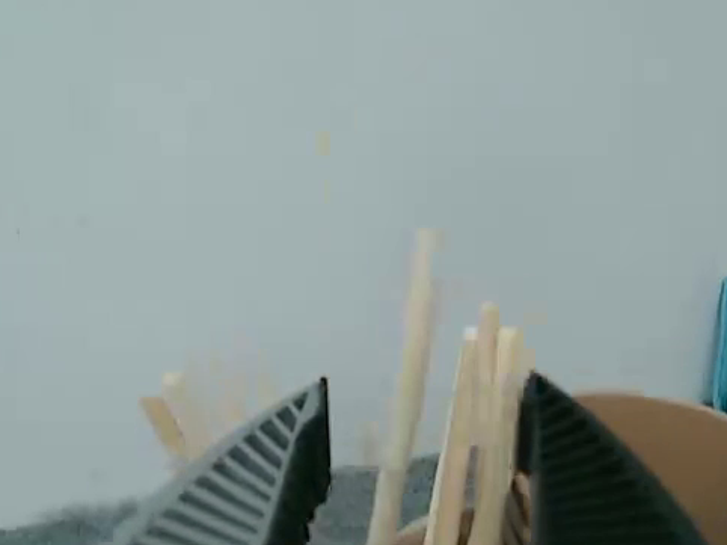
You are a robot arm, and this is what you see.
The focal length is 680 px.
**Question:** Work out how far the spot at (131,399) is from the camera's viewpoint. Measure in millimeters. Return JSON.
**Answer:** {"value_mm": 381}

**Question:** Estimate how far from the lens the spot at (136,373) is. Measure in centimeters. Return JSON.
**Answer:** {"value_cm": 37.8}

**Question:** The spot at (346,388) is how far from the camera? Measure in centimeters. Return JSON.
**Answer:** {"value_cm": 41.3}

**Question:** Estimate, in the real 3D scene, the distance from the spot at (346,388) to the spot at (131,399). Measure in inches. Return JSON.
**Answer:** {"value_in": 4.7}

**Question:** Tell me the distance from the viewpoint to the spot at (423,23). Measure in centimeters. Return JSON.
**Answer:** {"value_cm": 33.4}

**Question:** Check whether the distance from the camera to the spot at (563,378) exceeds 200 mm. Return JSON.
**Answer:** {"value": true}

